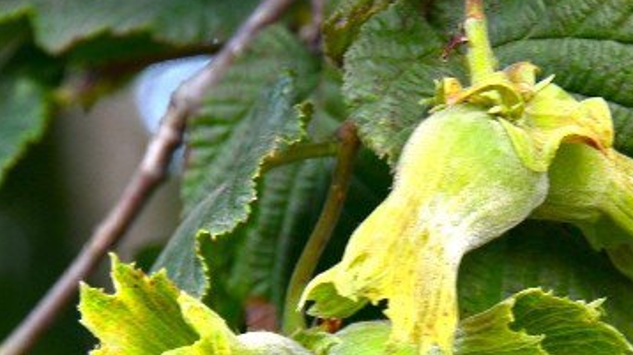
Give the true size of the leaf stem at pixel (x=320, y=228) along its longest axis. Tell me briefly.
About 32mm.
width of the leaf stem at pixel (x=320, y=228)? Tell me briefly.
Probably around 3mm.
